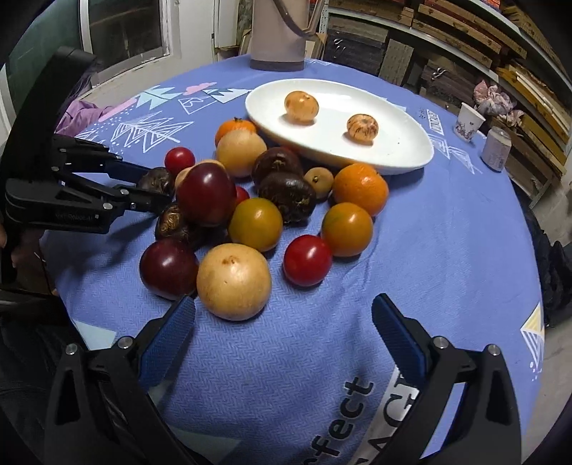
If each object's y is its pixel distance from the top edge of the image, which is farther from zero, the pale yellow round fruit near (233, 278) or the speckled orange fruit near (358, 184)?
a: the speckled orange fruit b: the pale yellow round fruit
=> b
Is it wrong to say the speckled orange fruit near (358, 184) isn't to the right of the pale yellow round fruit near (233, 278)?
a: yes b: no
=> a
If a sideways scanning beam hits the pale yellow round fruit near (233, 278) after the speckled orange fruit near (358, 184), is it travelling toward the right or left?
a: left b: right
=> a
